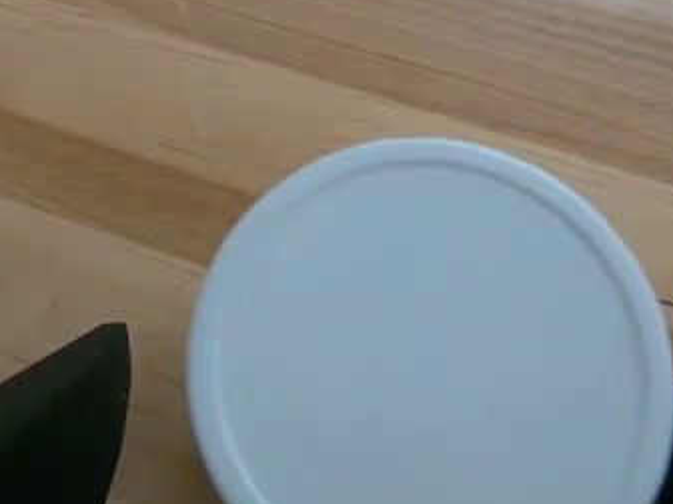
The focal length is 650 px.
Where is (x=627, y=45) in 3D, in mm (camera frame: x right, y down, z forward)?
(57, -41, 134)

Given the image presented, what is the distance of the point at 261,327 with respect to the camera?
0.211ft

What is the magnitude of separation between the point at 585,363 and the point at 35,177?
0.341ft

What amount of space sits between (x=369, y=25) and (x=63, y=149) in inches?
2.63

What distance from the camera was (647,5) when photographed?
0.137 metres

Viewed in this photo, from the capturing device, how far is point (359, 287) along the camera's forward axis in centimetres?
6.6

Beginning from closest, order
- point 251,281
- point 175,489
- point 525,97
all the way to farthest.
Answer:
point 251,281
point 175,489
point 525,97

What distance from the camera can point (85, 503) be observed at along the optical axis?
0.083 m

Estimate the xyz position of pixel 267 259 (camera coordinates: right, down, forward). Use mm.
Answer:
(-7, 1, 66)

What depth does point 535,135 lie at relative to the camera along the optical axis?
128 millimetres

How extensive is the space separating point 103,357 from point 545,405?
0.058 metres

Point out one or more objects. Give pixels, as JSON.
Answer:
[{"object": "sixth bottle", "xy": [433, 359]}]

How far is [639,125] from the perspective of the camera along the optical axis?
0.130 m

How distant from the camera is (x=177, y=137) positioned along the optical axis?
12.5cm

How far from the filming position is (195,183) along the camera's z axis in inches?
4.84

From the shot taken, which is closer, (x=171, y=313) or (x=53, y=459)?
(x=53, y=459)

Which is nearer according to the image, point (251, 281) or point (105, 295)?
point (251, 281)
